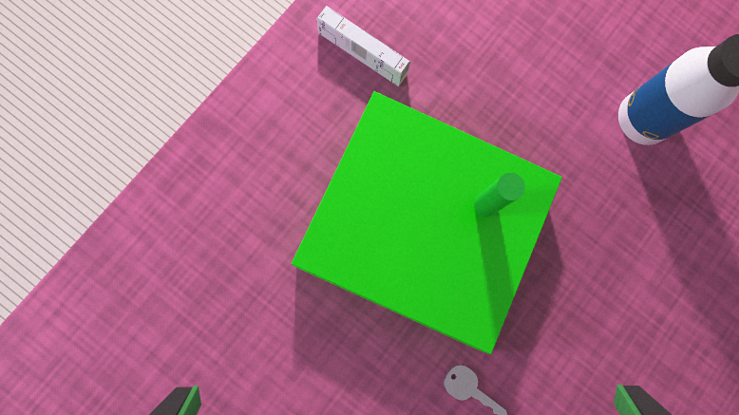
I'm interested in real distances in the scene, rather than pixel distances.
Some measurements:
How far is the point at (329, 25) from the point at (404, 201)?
15.3 centimetres
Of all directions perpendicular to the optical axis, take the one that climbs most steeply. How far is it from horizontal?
10 degrees
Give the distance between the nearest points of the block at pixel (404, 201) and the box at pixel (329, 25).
2.7 centimetres
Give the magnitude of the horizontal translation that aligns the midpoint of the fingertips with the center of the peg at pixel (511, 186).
12.5 centimetres
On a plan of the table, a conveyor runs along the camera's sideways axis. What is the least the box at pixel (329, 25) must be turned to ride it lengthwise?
34 degrees
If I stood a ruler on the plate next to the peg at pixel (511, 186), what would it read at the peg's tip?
6.2 centimetres
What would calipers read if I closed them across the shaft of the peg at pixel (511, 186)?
1.7 centimetres
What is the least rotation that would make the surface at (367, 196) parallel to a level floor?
0 degrees
